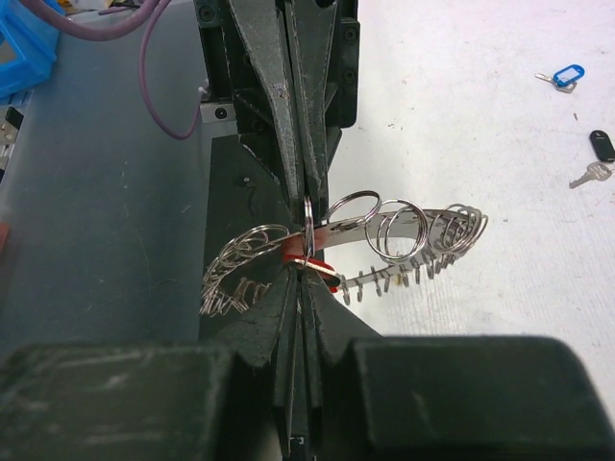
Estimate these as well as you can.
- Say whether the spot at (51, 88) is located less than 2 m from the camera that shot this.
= Yep.
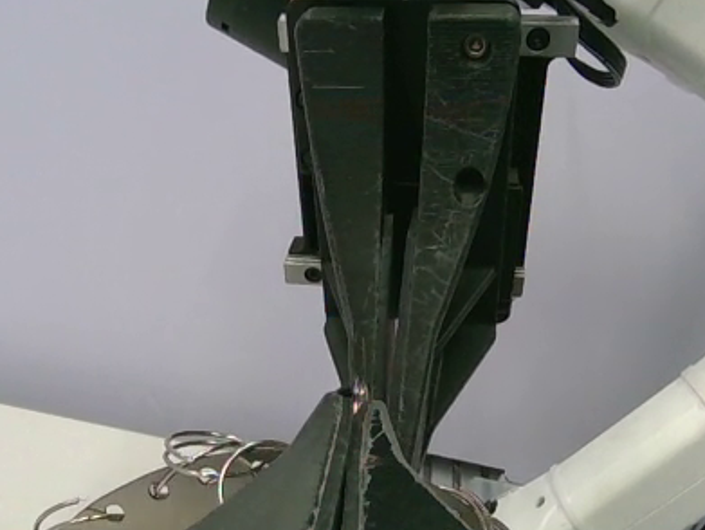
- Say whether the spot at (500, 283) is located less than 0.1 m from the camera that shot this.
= Nope.
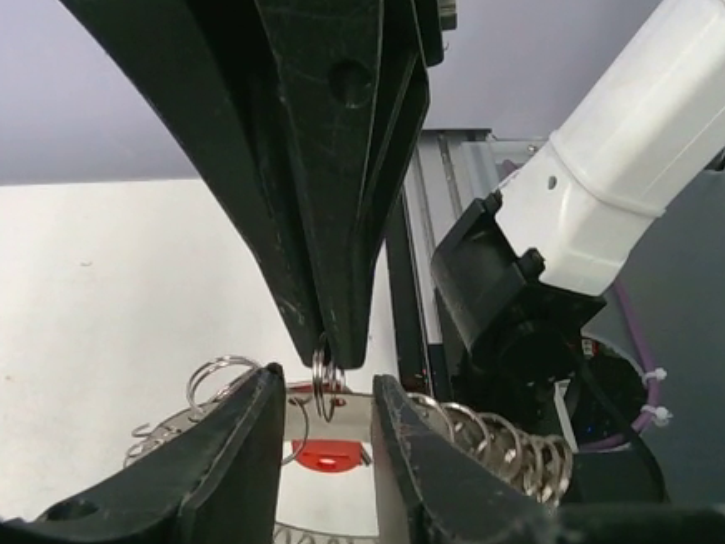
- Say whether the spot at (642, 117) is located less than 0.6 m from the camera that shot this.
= Yep.
